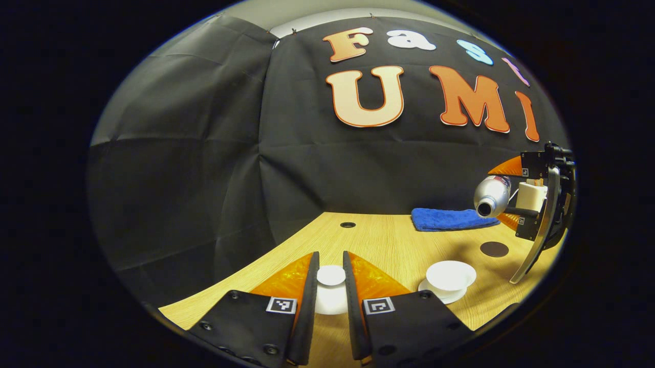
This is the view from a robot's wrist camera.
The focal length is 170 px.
Comparing the table at pixel (378, 240) and the teacup lid at pixel (330, 276), the smaller distance from the camera belongs to the teacup lid.
The distance from the camera to the blue cloth at pixel (451, 219) is 18.2 in.
Comparing pixel (292, 195) and pixel (205, 107), the smaller distance from the camera belongs to pixel (205, 107).
In this image, the depth of pixel (228, 266) is roughly 18.7 in.
